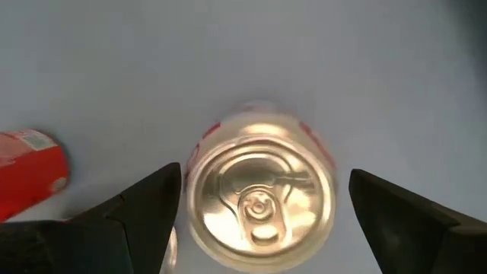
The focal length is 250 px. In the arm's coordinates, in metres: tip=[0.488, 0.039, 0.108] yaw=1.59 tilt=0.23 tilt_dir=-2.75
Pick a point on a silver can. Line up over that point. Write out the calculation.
Silver can: at (261, 170)
Where the gripper would land: (268, 179)
Offset right in the image: about -0.003 m
Offset up in the image: about 0.008 m
Image right, in the arm's axes = (cos(yaw), sin(yaw)) = (cos(1.59), sin(1.59)) = (-0.019, 1.000)
Image up, in the arm's axes = (-sin(yaw), cos(yaw)) = (-1.000, -0.019)
Move = offset right * image right + offset up * image up = -0.003 * (-0.019, 1.000) + 0.008 * (-1.000, -0.019) = (-0.008, -0.003) m
Target = tip + move = (0.488, 0.039) + (-0.008, -0.003) = (0.480, 0.036) m
Length of the move = sqrt((-0.008)^2 + (-0.003)^2) = 0.009 m
Lined up to begin with (within 0.02 m)? 0.009 < 0.02, so yes
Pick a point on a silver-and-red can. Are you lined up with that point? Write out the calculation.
Silver-and-red can: at (34, 170)
Where the gripper would land: (268, 179)
Offset right in the image: about -0.171 m
Offset up in the image: about -0.016 m (measured in the arm's xy plane; from this camera angle, the point appears above the landing spot)
Image right, in the arm's axes = (cos(yaw), sin(yaw)) = (cos(1.59), sin(1.59)) = (-0.019, 1.000)
Image up, in the arm's axes = (-sin(yaw), cos(yaw)) = (-1.000, -0.019)
Move = offset right * image right + offset up * image up = -0.171 * (-0.019, 1.000) + (-0.016) * (-1.000, -0.019) = (0.019, -0.171) m
Target = tip + move = (0.488, 0.039) + (0.019, -0.171) = (0.507, -0.132) m
Length of the move = sqrt(0.019^2 + (-0.171)^2) = 0.172 m
Lined up (within 0.02 m)? 0.172 >= 0.02, so no
